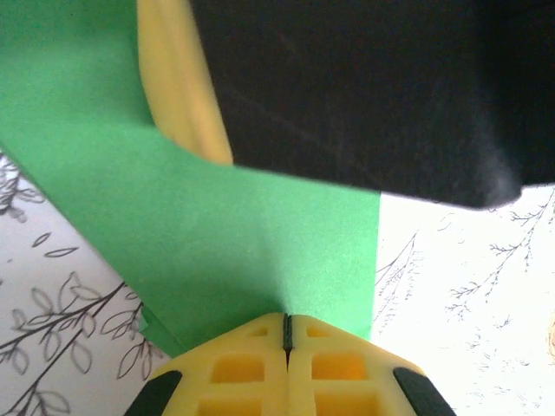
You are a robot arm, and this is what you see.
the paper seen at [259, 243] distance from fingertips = 3 cm
